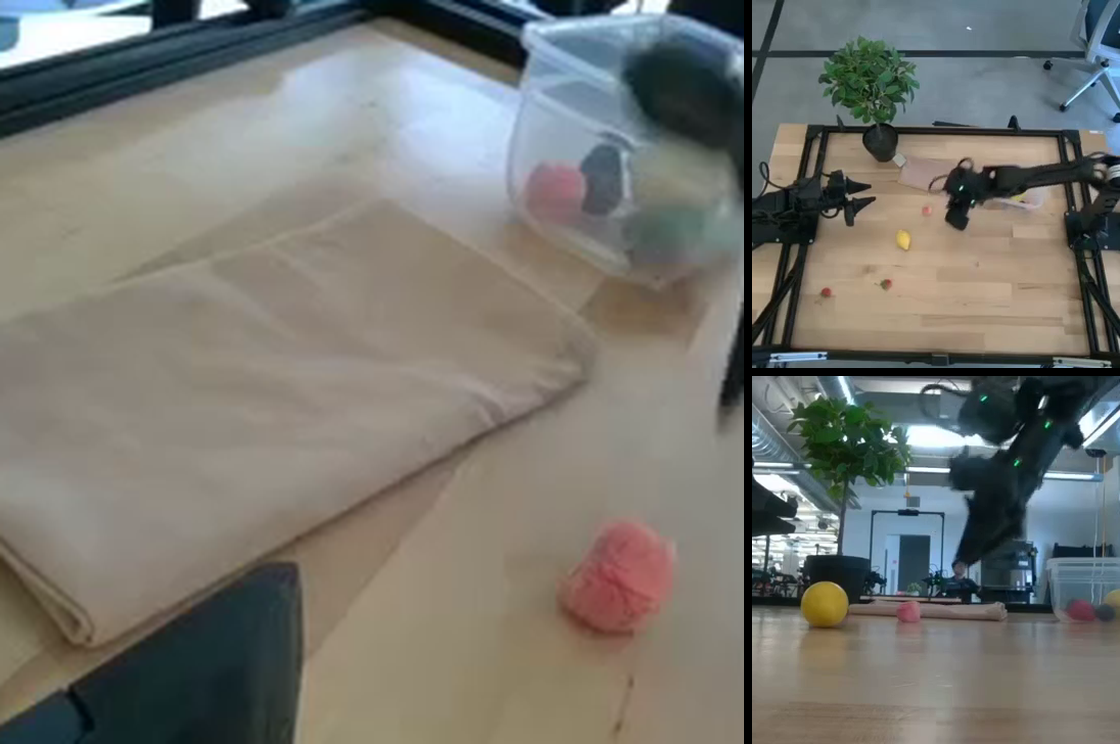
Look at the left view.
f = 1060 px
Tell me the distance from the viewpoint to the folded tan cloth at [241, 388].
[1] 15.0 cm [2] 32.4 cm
[2]

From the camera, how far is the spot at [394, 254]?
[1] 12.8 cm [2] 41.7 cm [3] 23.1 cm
[2]

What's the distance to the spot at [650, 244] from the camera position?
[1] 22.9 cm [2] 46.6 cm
[2]

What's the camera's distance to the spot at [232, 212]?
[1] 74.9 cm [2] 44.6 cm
[2]

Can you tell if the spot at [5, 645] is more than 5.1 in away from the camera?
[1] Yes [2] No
[1]

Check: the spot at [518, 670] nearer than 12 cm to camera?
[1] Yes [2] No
[2]

